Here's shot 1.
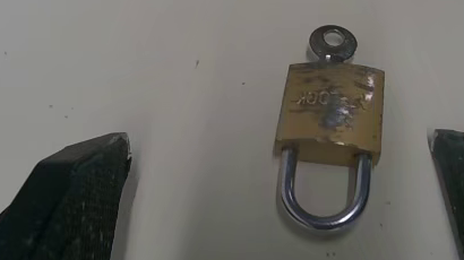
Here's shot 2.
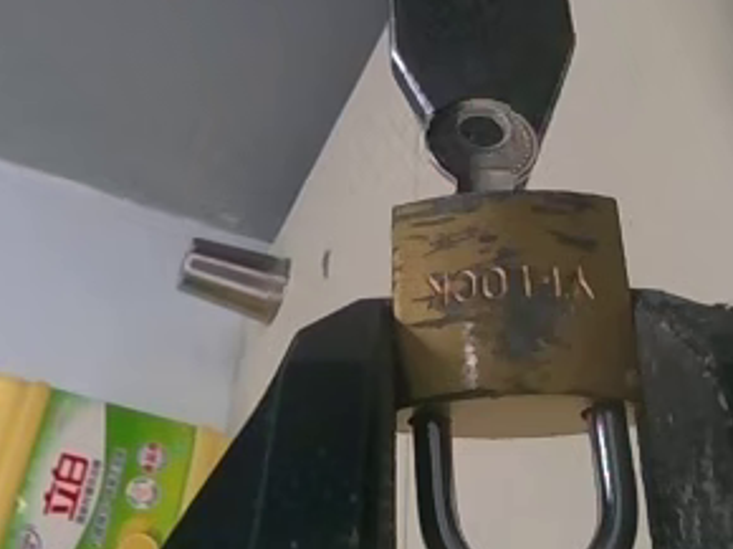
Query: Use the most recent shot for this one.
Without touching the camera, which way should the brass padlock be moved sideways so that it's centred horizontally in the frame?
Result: Left
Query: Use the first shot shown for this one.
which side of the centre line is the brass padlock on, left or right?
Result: Right
